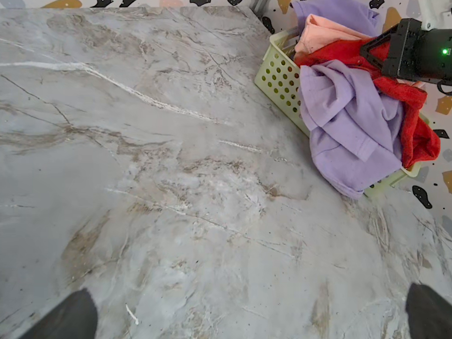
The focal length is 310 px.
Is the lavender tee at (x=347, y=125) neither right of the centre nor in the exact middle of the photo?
no
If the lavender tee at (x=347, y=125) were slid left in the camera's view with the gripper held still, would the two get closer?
yes
